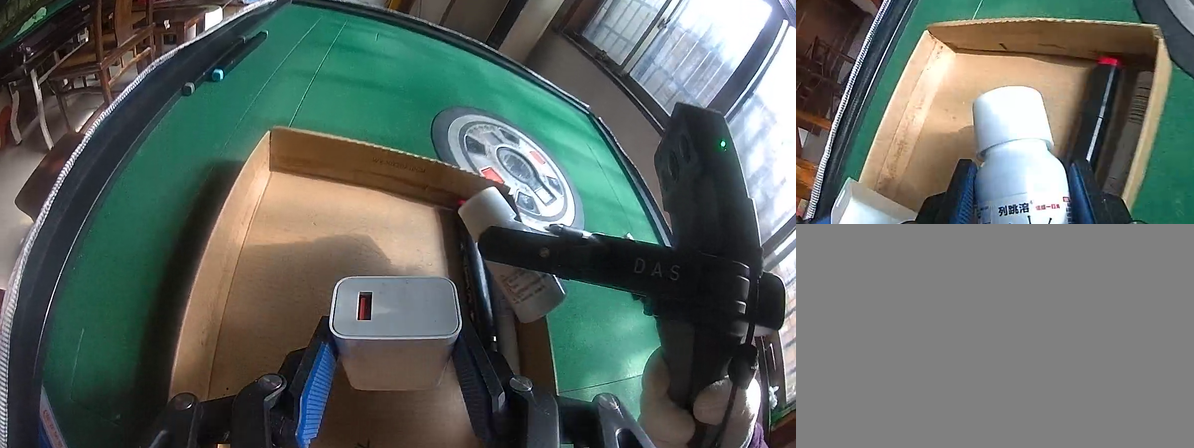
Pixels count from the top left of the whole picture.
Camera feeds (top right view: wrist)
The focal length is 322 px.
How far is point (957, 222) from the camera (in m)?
0.087
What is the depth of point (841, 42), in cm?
265.2
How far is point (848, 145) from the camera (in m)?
0.350
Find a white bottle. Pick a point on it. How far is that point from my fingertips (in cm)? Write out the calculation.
Where the fingertips would meet: at (1026, 172), depth: about 12.9 cm
White bottle: at (1025, 202), depth: about 10.1 cm
Forward = object depth - fingertip depth = 10.1 - 12.9 = -2.8 cm
Right of the fingertips: about -0.1 cm
Down from the fingertips: about 0.2 cm
Straight-line distance = sqrt(forward^2 + right^2 + down^2) = sqrt((-2.8)^2 + (-0.1)^2 + 0.2^2) = 2.8 cm
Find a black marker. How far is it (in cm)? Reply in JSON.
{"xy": [1098, 108], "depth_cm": 16.8}
